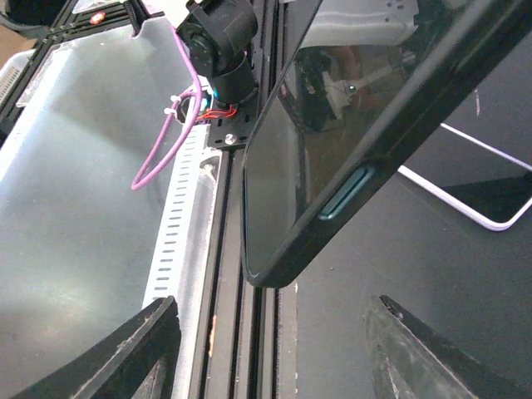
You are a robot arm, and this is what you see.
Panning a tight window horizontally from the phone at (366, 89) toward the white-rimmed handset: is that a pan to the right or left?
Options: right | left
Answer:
right
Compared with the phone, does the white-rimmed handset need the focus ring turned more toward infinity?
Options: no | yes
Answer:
yes
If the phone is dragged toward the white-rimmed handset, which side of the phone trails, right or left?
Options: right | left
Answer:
left
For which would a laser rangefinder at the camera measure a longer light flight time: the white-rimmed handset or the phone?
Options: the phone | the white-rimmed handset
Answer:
the white-rimmed handset
